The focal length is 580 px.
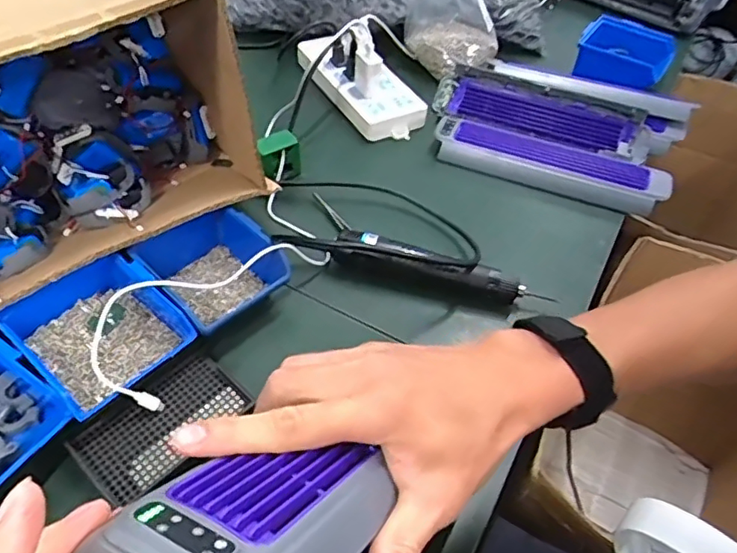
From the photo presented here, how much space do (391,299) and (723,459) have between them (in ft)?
3.63

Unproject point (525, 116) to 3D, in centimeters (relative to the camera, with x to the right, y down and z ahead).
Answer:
(22.3, -22.6, 81.9)

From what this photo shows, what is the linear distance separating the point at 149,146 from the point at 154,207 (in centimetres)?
9.8

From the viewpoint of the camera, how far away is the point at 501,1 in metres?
0.95

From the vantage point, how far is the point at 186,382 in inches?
20.54

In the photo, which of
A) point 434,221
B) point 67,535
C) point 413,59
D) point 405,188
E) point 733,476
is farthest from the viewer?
point 733,476

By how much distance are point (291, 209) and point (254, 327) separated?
184 millimetres

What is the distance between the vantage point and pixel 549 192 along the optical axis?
2.455 feet

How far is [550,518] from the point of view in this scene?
734 millimetres

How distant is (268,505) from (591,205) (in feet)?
2.04

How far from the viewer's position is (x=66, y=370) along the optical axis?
20.02 inches

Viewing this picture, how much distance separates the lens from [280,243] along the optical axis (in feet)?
1.86

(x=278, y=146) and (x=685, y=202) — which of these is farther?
(x=685, y=202)

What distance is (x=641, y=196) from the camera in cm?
72.3

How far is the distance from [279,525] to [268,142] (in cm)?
55.3

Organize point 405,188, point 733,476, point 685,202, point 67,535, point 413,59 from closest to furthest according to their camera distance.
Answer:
point 67,535, point 405,188, point 413,59, point 733,476, point 685,202

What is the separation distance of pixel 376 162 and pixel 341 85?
0.434ft

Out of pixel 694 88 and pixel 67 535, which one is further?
pixel 694 88

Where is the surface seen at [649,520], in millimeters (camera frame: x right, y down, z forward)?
(279, 242, 572)

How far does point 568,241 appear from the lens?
2.317 ft

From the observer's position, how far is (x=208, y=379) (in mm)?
521

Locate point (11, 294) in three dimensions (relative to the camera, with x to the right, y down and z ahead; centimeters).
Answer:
(-30.4, 1.6, 49.1)

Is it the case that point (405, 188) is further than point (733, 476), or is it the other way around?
point (733, 476)
